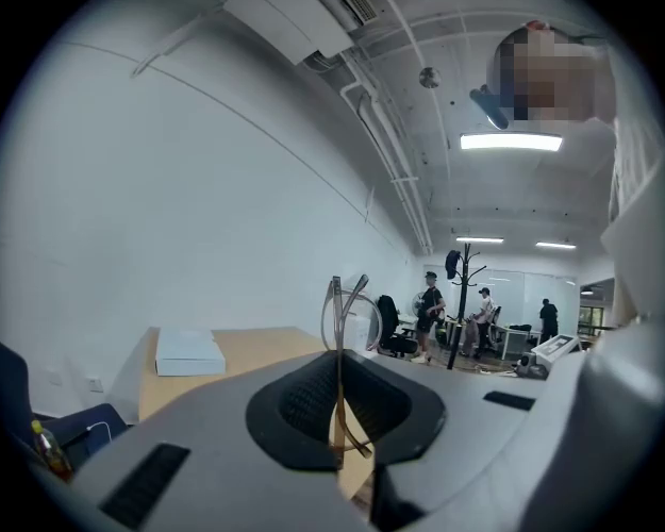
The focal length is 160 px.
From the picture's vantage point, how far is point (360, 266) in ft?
6.774

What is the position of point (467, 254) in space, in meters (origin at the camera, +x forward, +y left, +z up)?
(1.182, -1.212, 0.105)

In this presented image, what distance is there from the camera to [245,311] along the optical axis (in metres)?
0.958

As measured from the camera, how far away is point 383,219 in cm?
263.2

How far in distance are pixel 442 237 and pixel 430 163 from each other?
255.5 cm

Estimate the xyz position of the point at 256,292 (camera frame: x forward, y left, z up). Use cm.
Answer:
(102.4, 51.3, -17.6)

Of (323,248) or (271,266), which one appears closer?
(271,266)

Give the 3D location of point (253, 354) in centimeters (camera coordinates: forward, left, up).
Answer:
(66.2, 37.6, -42.3)

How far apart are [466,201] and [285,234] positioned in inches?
166.09

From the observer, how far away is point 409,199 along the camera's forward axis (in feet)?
7.682

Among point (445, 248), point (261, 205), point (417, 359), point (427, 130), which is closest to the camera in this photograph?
point (261, 205)

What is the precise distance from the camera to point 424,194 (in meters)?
3.325

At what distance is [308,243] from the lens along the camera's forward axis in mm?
1365

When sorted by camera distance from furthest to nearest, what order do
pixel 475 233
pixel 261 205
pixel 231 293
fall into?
pixel 475 233
pixel 261 205
pixel 231 293

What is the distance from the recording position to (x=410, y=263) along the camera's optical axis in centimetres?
419.2

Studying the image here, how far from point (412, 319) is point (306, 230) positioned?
8.485ft

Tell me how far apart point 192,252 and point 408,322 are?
3031mm

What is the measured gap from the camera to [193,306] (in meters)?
0.711

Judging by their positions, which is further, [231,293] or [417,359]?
[417,359]

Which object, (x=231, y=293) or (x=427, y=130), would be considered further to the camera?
(x=427, y=130)

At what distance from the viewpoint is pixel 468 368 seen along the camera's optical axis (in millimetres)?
2120

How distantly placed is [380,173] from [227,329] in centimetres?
300.4

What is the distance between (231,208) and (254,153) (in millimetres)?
433
